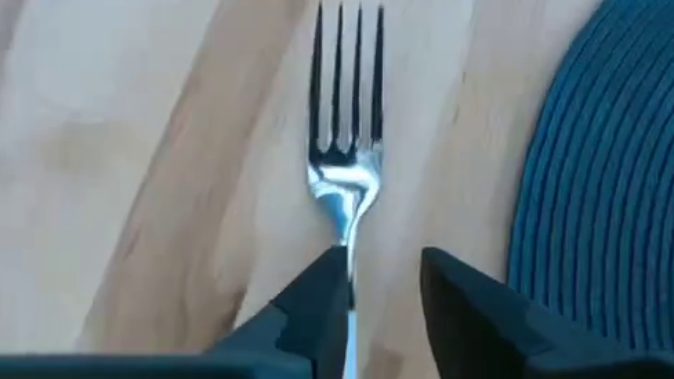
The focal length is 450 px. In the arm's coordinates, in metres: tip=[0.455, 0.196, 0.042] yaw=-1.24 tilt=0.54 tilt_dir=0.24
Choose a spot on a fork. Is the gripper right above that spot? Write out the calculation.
Fork: at (347, 176)
Where the gripper would land: (374, 272)
Gap right in the picture: about -0.009 m
Gap up in the picture: about 0.032 m
Picture right, in the arm's axes = (cos(yaw), sin(yaw)) = (cos(-1.24), sin(-1.24)) = (0.325, -0.946)
Picture up, in the arm's axes = (-sin(yaw), cos(yaw)) = (0.946, 0.325)
Move = gap right * picture right + gap up * picture up = -0.009 * (0.325, -0.946) + 0.032 * (0.946, 0.325) = (0.027, 0.019) m
New position = tip + move = (0.455, 0.196) + (0.027, 0.019) = (0.482, 0.215) m
Length of the move = sqrt(0.027^2 + 0.019^2) = 0.033 m
Lined up (within 0.02 m)? 0.033 >= 0.02, so no
